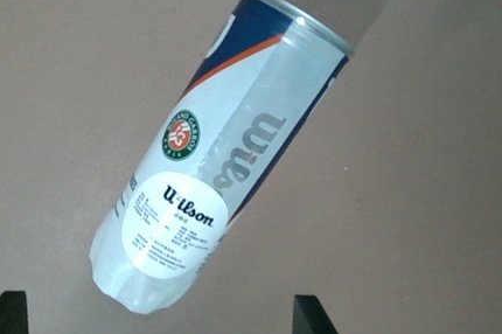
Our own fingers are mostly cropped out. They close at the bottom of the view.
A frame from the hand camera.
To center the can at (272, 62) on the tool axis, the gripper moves 5 cm to the right and 10 cm up.
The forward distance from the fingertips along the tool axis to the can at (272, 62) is 9 cm.
